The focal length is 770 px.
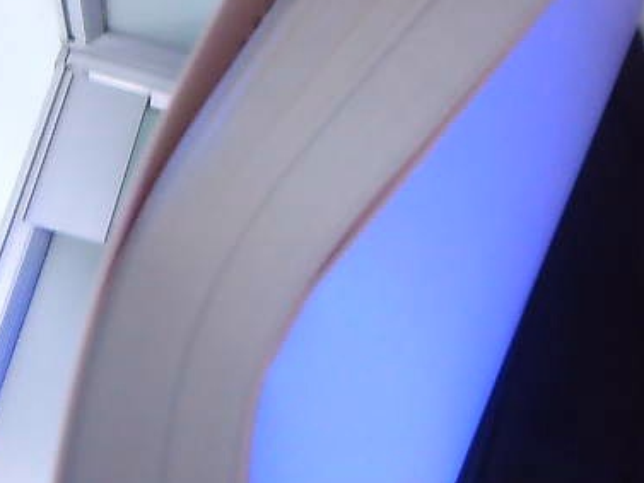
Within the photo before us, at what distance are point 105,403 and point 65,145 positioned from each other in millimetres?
812

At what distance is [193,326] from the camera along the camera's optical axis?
0.08 m

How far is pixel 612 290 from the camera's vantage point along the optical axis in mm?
250

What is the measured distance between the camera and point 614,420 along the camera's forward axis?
0.24 m

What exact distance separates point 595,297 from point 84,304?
2.096ft

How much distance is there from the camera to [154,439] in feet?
0.26

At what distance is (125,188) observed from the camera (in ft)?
2.73

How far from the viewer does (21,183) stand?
817 mm

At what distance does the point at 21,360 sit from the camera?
2.518 feet

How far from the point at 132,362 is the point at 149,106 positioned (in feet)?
2.72

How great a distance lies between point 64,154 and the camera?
83.4 cm

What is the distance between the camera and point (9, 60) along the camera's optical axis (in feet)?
3.43

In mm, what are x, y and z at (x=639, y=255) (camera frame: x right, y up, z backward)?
(102, -5, -261)

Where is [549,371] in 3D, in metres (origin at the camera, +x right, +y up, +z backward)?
(0.069, -0.040, -0.244)

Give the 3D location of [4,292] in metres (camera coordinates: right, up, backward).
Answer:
(-0.322, -0.052, -0.766)

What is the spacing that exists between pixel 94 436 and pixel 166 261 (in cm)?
1.9
